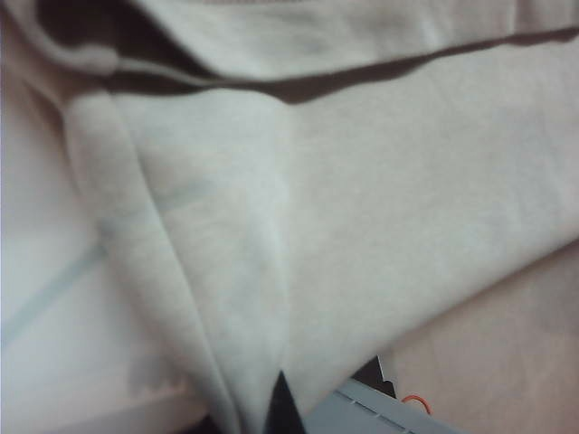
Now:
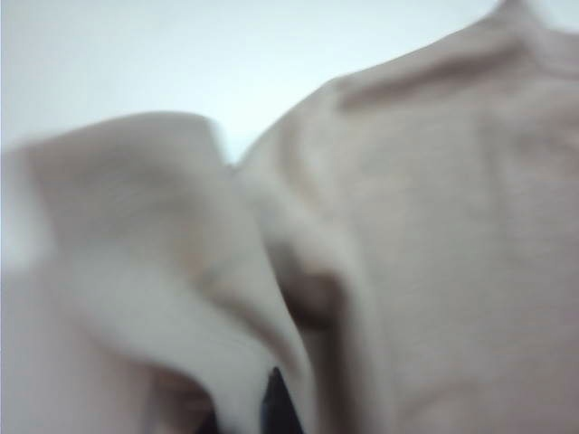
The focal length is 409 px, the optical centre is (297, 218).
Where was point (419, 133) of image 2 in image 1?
out of view
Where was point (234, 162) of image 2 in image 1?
out of view
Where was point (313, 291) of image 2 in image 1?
out of view
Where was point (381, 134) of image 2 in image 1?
out of view
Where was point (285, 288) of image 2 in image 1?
out of view
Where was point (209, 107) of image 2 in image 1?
out of view
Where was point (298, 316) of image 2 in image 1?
out of view
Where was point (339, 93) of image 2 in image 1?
out of view
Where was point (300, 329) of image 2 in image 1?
out of view
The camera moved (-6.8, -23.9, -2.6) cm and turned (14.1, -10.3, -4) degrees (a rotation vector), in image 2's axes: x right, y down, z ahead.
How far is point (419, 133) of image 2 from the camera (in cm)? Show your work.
Same point in image 1: out of view, so can't triangulate
Depth: about 20.8 cm
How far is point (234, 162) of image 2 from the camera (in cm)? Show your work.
Same point in image 1: out of view, so can't triangulate
Depth: about 18.3 cm
